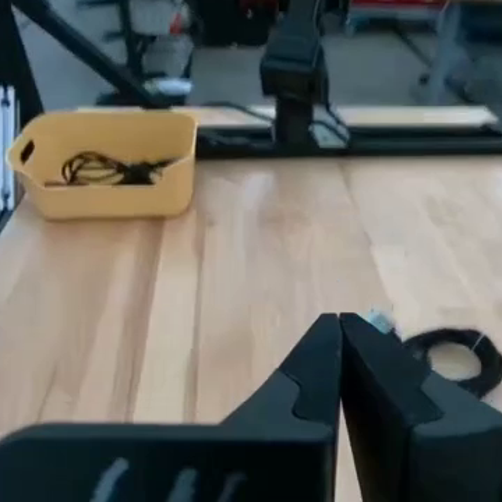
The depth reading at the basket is 56.5cm.
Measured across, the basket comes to 19.5cm.
